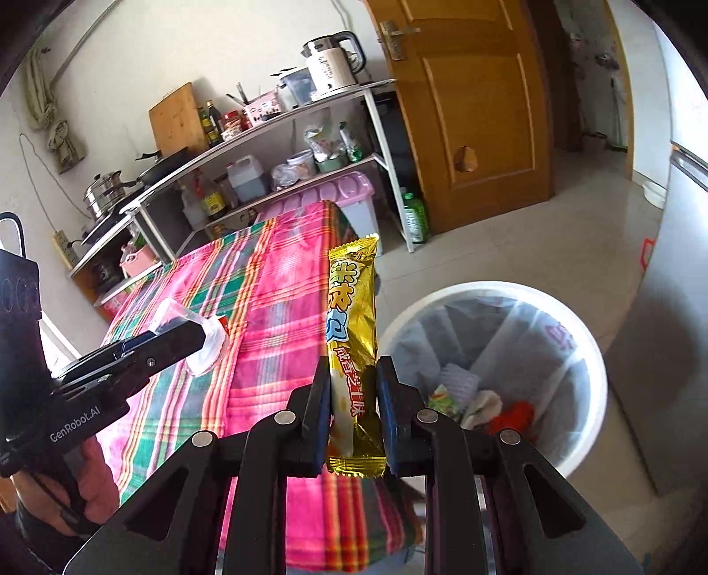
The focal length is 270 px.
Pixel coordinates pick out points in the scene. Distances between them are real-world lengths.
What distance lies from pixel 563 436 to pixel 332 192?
45.00 inches

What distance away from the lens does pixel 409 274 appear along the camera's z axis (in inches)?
42.50

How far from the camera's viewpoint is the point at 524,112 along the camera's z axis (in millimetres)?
847

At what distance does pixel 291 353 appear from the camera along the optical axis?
0.254 meters

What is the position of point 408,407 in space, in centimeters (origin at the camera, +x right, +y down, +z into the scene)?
(1.8, 3.6, 8.4)

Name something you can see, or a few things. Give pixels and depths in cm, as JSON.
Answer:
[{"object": "table", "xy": [275, 301], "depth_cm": 32.3}, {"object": "cup", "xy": [212, 351], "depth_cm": 15.3}, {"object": "scraps", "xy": [477, 402], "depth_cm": 32.0}]

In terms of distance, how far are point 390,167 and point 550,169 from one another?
939mm

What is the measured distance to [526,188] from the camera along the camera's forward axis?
1.099 metres

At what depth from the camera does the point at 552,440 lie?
0.213 m

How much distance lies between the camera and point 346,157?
1.133 metres

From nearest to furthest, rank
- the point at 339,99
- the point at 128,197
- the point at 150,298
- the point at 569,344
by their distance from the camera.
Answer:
1. the point at 569,344
2. the point at 150,298
3. the point at 339,99
4. the point at 128,197

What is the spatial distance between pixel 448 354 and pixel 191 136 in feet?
4.636

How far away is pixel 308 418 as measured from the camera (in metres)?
0.080

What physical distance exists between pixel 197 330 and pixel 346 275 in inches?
3.65

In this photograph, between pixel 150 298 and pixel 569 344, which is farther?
pixel 150 298

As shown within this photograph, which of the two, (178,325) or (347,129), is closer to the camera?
(178,325)

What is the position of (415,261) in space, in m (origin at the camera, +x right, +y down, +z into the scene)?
(0.267, -0.152, 1.124)

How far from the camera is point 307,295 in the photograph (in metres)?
0.313
